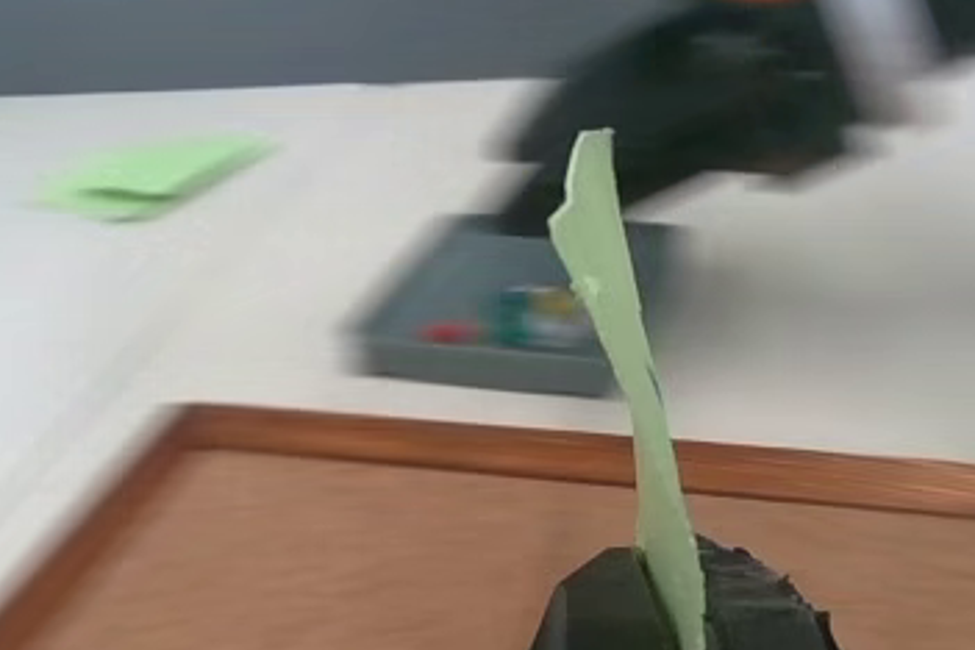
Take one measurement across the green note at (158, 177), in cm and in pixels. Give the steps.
Physical span ≈ 10.3 cm
Edge pixels: (46, 203), (266, 154)
Span in pixels = √((266 − 46)² + (203 − 154)²) = 225 px
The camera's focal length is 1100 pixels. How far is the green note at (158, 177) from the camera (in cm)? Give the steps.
Distance = focal length × physical span / span in pixels = 1100 × 10.3 / 225 = 50.4 cm
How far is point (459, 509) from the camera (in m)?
0.268
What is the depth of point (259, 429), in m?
0.303
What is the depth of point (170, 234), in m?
0.458
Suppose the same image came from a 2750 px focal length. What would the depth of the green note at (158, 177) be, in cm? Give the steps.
Distance = focal length × physical span / span in pixels = 2750 × 10.3 / 225 = 125.9 cm
